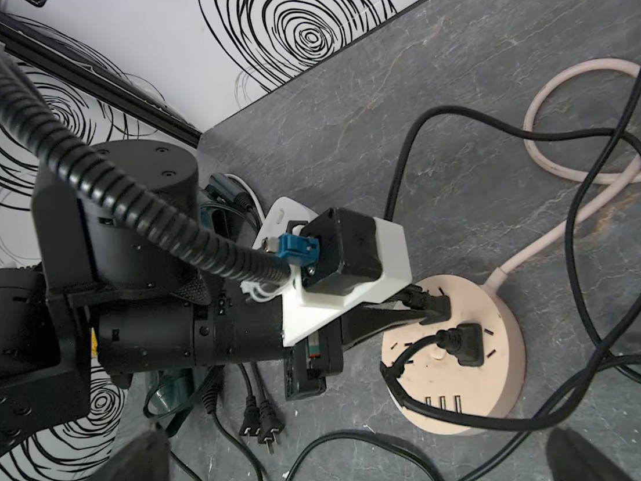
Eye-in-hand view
[request] Using a camera frame where z increases straight out from the lens, is the z value of the white bracket at <357, 298> smaller than that of the ribbed black hose at <78, 161>?
Options: no | yes
[reply] no
[request] If a divider were set up midway between the white bracket at <357, 298> and the ribbed black hose at <78, 161>, which compartment would the ribbed black hose at <78, 161> end up in, from the camera's view: right or left?
Options: right | left
[reply] left
[request] Suppose the white bracket at <357, 298> is rotated so it points at the ribbed black hose at <78, 161>. Does it then point left or right in the camera's view?
Options: right | left
[reply] left
[request] A robot ignoring depth compares the image sizes of the white bracket at <357, 298> and the ribbed black hose at <78, 161>. Would it overestimate or underestimate the true size of the ribbed black hose at <78, 161> relative to the white bracket at <357, 298>?
Options: overestimate | underestimate
[reply] overestimate
